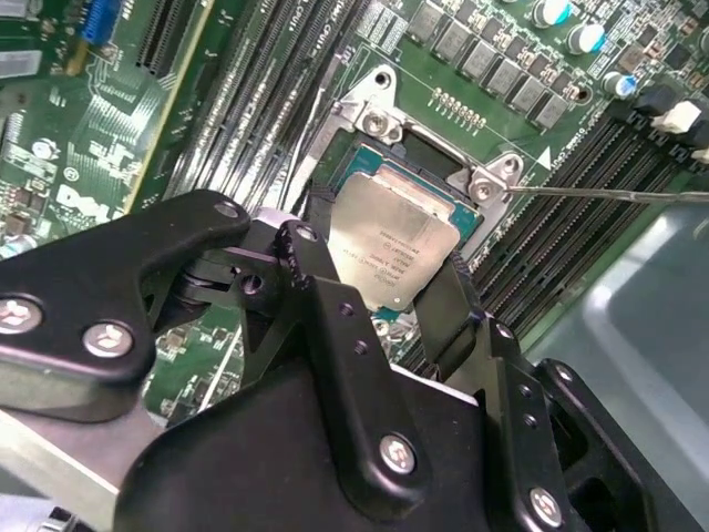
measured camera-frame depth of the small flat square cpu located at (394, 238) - 0.15 m.
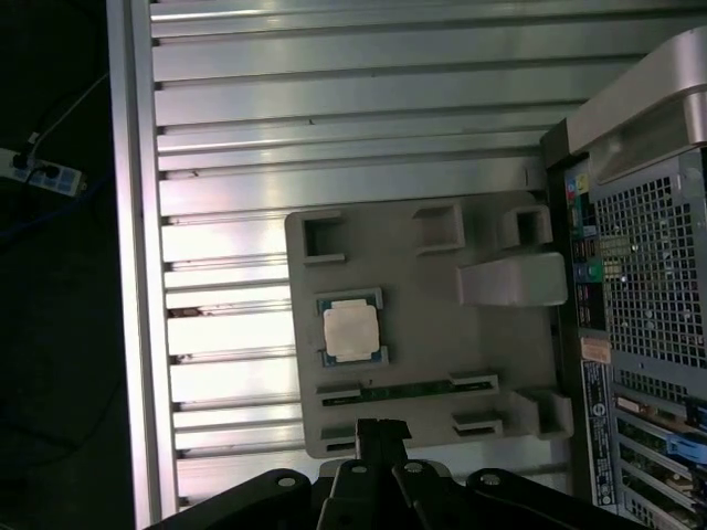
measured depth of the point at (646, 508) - 0.32 m.
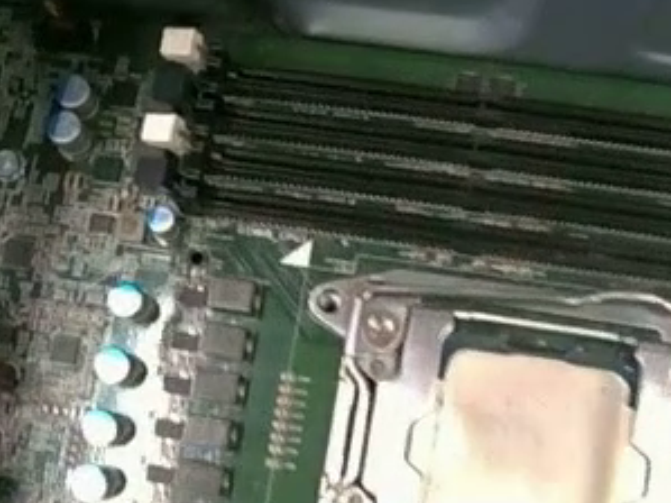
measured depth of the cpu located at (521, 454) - 0.19 m.
